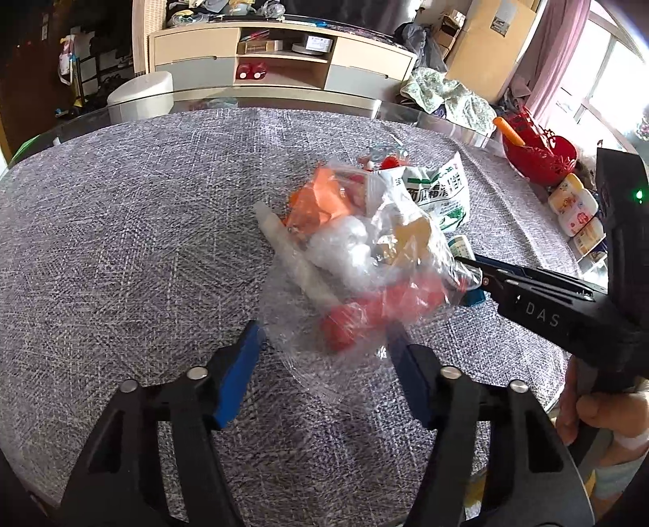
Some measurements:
- Nearer to camera: the spot at pixel 278,164, or the spot at pixel 318,374?
- The spot at pixel 318,374
- Order the spot at pixel 424,134 and the spot at pixel 114,216 by distance to the camera: which is closest?
- The spot at pixel 114,216
- Range to the spot at pixel 305,86?
- 1157 millimetres
- Now find how far the spot at pixel 424,134 is from the spot at pixel 305,86.
- 1175 millimetres
